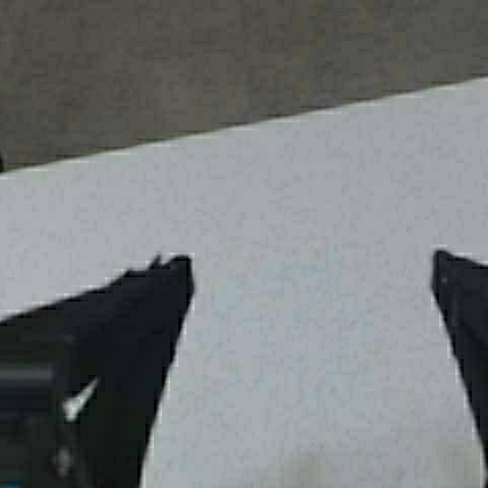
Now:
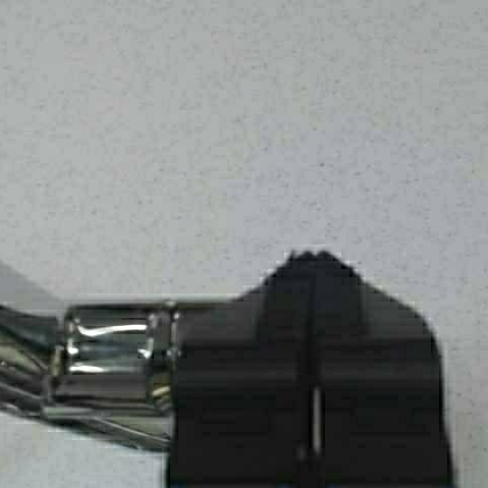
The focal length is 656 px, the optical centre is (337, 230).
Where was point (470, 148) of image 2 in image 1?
[256, 312]
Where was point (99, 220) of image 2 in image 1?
out of view
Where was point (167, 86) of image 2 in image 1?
[3, 300]
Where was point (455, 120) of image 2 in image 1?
[244, 291]
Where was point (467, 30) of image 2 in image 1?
[251, 215]
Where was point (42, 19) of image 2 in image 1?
out of view
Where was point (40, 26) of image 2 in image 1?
out of view
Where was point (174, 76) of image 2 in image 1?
[9, 291]
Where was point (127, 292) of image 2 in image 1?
out of view
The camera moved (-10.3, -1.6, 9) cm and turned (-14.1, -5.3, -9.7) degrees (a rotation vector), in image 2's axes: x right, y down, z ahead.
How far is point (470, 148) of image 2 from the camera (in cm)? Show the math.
Same point in image 1: (256, 312)
Lens distortion: small
Corrected for the turn = (256, 312) rotated by (14.1, 5.3, 9.7) degrees = (318, 141)
Shift in x = 318 - 470 = -152 px
Pixels from centre = 318 - 337 = -19 px
Depth = (focal length * move right - pixels from centre * move ahead) / shift = (656 * (-10.3) - (-19) * 9) / (-152) = (-6756.8 - (-171)) / (-152) = -6585.8 / (-152) = 43.3 cm
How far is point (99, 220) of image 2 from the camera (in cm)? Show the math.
Same point in image 1: out of view, so can't triangulate
Depth by eye ≈ 45.4 cm
